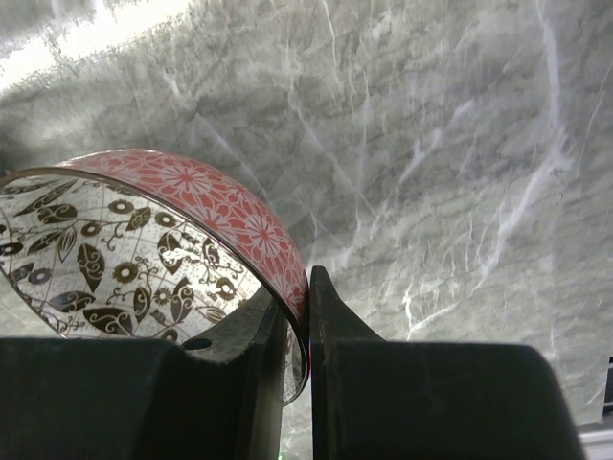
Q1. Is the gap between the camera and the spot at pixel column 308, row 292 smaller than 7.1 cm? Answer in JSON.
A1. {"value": false}

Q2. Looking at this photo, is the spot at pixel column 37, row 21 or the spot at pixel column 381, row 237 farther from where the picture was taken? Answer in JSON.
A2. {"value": "spot at pixel column 381, row 237"}

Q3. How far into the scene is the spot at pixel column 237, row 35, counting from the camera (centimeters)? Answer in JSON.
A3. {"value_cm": 13.5}

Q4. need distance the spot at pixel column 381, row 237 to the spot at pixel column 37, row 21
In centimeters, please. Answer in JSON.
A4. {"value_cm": 16.0}

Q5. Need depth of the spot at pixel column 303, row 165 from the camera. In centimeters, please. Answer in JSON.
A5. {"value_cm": 16.1}

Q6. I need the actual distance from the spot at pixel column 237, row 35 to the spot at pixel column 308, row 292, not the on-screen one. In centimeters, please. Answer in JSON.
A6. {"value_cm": 9.5}

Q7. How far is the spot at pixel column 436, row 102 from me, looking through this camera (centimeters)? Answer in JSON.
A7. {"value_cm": 14.5}

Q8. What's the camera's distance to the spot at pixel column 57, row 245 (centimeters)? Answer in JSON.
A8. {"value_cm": 13.9}

